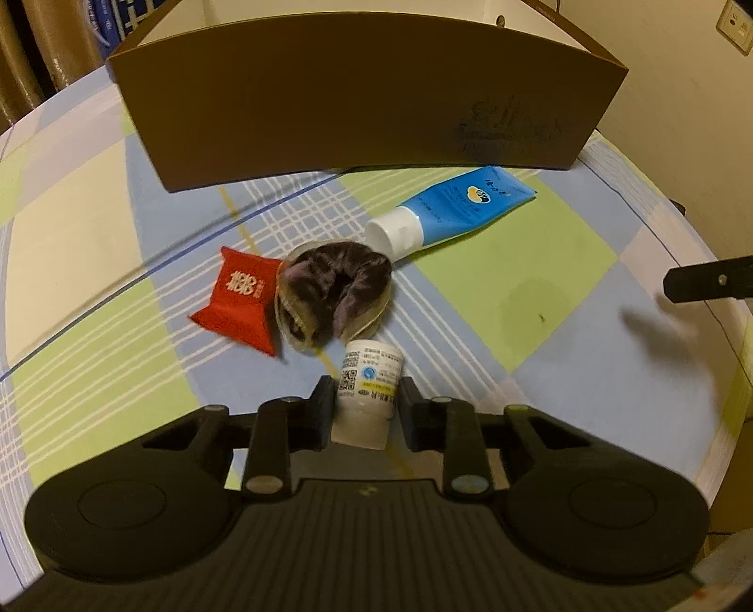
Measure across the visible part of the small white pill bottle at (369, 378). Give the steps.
Real size ≈ 4.5 cm
Opposite edges: (357, 446), (376, 341)
Size in pixels = √((376 - 357)² + (446 - 341)²) = 107 px
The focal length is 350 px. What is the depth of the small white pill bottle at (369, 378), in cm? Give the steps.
Depth = focal length × real size / size in pixels = 350 × 4.5 / 107 = 14.7 cm
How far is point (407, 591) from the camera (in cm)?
3.6
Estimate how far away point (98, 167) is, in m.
0.233
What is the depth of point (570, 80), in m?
0.176
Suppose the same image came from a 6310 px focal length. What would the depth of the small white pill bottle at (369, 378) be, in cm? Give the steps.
Depth = focal length × real size / size in pixels = 6310 × 4.5 / 107 = 265.4 cm
